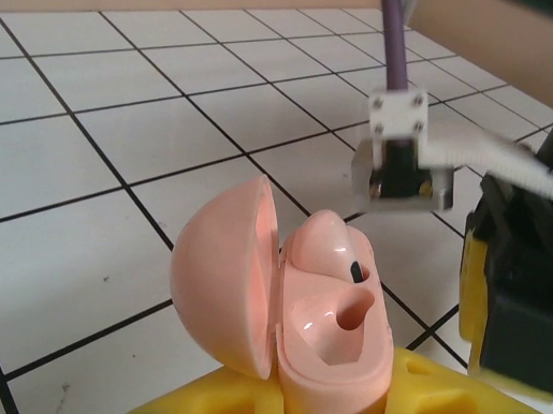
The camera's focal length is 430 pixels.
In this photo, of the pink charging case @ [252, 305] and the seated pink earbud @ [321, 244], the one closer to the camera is the pink charging case.
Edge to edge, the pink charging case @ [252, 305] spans 0.043 meters.
